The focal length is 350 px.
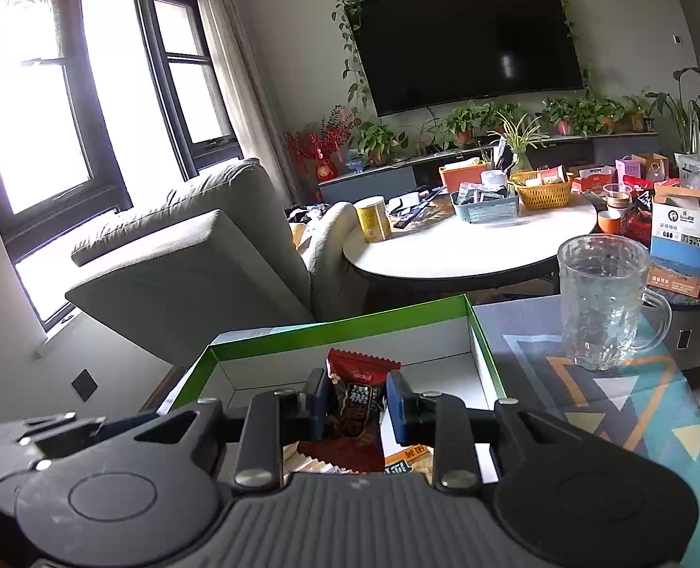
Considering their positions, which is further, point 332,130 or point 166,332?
point 332,130

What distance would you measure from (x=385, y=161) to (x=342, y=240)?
1.505 metres

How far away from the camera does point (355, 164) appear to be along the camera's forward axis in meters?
2.407

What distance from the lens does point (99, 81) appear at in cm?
115.3

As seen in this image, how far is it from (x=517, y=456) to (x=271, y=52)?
2.860m

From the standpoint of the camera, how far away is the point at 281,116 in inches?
94.22

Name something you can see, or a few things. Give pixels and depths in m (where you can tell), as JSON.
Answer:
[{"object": "round white table", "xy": [471, 260], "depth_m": 0.713}, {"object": "patterned mat", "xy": [613, 404], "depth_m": 0.211}, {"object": "dark red snack packet", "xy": [360, 363]}, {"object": "grey armchair", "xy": [189, 262], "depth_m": 0.572}, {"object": "clear glass mug", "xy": [603, 301]}, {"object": "box", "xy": [343, 326], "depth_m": 0.328}]

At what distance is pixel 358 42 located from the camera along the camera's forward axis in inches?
80.66

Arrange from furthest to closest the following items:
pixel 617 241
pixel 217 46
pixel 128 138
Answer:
pixel 217 46 → pixel 128 138 → pixel 617 241

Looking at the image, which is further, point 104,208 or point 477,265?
point 104,208

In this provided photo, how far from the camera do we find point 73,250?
27.17 inches

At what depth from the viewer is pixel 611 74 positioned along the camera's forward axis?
67.84 inches

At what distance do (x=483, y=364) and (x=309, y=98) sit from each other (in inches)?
100.67

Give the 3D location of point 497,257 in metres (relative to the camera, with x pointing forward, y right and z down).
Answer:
(0.687, 0.307, -0.056)

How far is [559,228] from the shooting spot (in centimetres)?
72.5

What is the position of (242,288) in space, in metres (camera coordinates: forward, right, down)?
(0.643, -0.203, 0.009)

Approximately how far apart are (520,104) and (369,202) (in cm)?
190.4

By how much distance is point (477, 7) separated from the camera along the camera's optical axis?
1.736 m
